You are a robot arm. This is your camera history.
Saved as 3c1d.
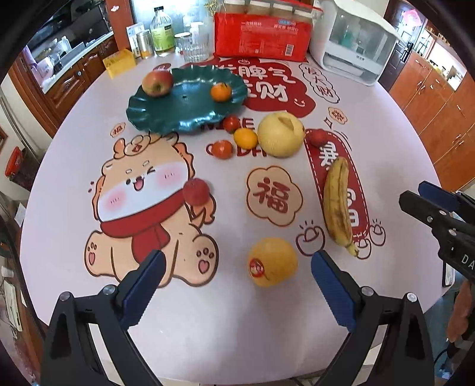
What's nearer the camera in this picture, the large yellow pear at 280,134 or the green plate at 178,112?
The large yellow pear
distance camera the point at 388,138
About 32.6 cm
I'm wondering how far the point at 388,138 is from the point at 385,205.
About 21.6 cm
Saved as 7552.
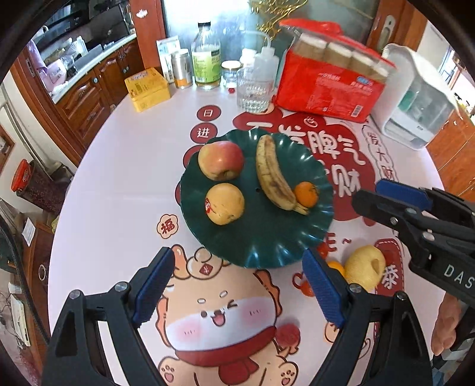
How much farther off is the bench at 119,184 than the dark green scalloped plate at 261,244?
About 4.4 cm
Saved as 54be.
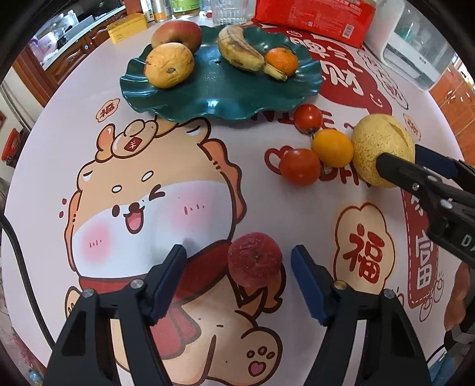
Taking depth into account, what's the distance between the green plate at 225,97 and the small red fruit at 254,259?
About 14.8 cm
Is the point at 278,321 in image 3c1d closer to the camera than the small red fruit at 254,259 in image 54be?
Nope
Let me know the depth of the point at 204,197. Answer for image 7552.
About 27.0 cm
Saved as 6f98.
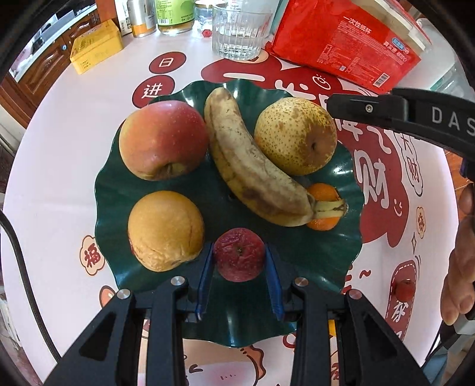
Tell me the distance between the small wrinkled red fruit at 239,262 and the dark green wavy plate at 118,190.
About 11.2 cm
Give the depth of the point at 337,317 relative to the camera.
About 6.2 cm
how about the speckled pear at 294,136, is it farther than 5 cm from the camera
Yep
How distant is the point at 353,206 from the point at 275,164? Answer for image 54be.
About 8.0 cm
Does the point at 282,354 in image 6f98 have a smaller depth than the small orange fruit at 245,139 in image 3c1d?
Yep
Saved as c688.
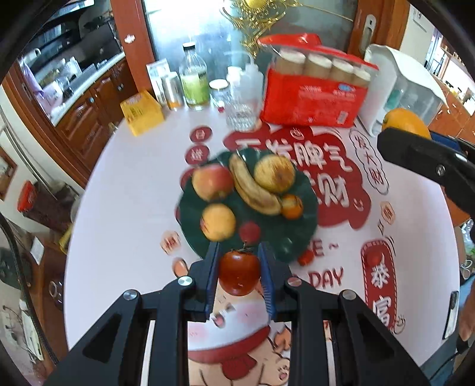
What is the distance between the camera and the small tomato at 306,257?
About 26.4 cm
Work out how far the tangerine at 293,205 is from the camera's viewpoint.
About 27.4 cm
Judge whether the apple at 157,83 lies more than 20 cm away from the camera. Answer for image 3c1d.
Yep
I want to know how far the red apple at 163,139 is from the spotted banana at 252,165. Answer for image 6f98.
About 6.1 cm
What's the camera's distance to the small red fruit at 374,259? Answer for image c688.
About 24.7 cm
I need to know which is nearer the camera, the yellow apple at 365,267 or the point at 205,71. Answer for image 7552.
The yellow apple at 365,267
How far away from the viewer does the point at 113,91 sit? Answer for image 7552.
About 106.0 cm
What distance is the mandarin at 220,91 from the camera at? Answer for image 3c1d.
About 28.8 cm
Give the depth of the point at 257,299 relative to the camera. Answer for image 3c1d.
About 19.3 cm
